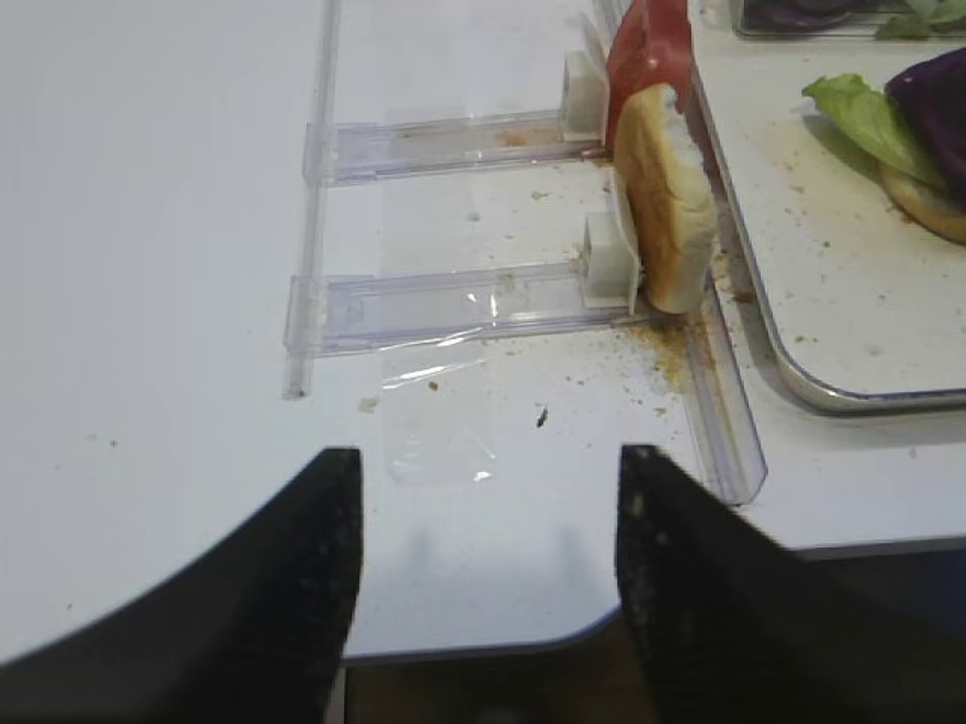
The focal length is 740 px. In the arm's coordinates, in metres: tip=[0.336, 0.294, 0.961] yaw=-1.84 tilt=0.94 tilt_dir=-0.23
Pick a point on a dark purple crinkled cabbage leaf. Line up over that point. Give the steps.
Dark purple crinkled cabbage leaf: at (927, 94)
Spot straight below the gripper: (511, 664)
Gap right in the image: about 0.189 m
Gap up in the image: about 0.219 m
Image right, in the arm's axes = (cos(yaw), sin(yaw)) = (cos(-1.84), sin(-1.84)) = (-0.266, -0.964)
Image up, in the arm's axes = (-sin(yaw), cos(yaw)) = (0.964, -0.266)
Move = gap right * image right + gap up * image up = 0.189 * (-0.266, -0.964) + 0.219 * (0.964, -0.266) = (0.161, -0.240) m
New position = tip + move = (0.336, 0.294) + (0.161, -0.240) = (0.497, 0.054) m
Distance to move = sqrt(0.161^2 + (-0.240)^2) = 0.289 m
Lined up to begin with (within 0.02 m)? 0.289 >= 0.02, so no
